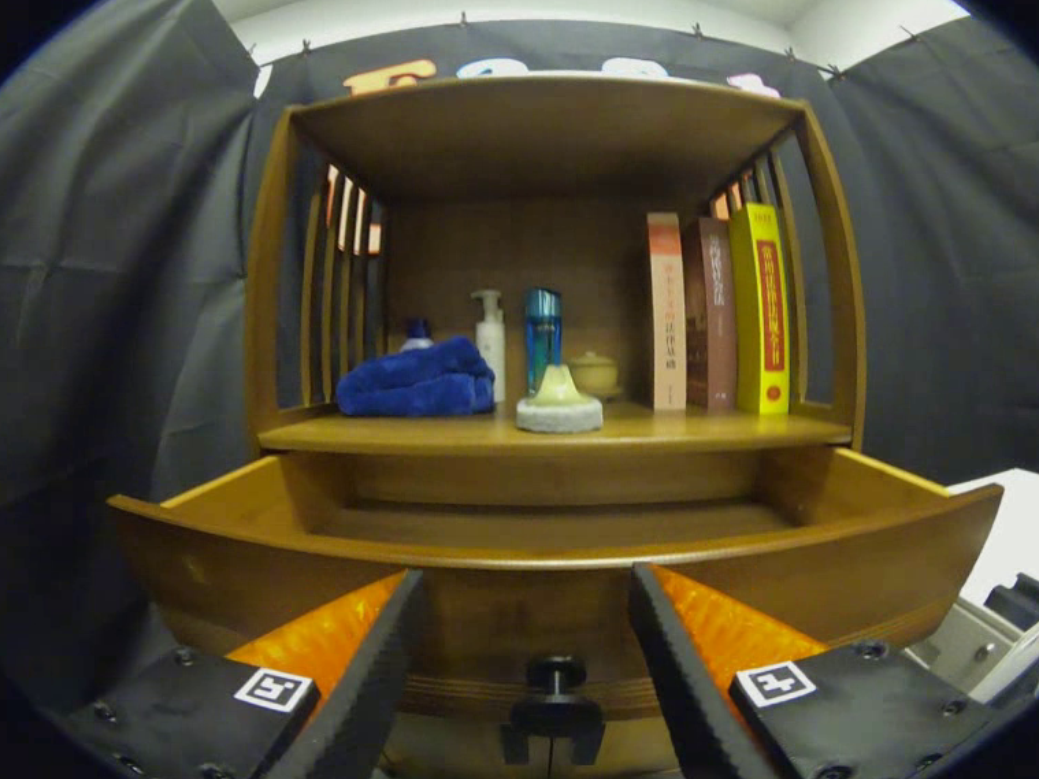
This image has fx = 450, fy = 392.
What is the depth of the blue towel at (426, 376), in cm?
55.0
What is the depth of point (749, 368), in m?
0.49
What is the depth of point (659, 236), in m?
0.52
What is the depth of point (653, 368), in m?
0.54
